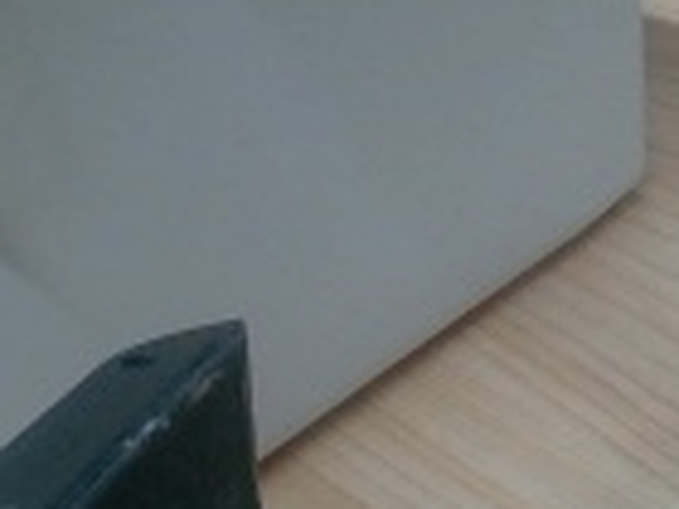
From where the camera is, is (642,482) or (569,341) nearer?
(642,482)

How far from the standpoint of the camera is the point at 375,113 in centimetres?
16.8

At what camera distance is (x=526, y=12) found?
0.585 feet

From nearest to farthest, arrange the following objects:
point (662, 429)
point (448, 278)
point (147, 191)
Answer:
point (147, 191), point (662, 429), point (448, 278)

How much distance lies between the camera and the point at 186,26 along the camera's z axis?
0.14 meters

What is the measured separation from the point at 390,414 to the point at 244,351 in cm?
9.7

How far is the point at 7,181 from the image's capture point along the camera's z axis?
138mm

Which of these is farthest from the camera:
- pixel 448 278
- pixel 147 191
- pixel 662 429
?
pixel 448 278

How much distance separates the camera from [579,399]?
0.18 meters

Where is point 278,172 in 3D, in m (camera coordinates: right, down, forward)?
(-0.008, -0.012, 0.161)

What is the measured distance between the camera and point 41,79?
0.14m

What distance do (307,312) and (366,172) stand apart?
0.03 m

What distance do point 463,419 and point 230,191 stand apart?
0.06 m

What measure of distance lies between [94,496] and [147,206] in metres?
0.08

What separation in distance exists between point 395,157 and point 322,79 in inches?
0.82

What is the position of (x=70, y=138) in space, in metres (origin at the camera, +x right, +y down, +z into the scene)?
(-0.032, -0.014, 0.140)

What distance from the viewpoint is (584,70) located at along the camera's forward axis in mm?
193

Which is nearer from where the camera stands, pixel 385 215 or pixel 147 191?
pixel 147 191

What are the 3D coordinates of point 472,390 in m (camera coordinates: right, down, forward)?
(0.024, 0.025, 0.190)

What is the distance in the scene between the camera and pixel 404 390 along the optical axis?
19.5 centimetres

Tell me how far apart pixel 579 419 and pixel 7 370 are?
0.294 feet

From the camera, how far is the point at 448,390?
0.19 m

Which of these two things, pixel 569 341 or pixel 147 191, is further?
pixel 569 341
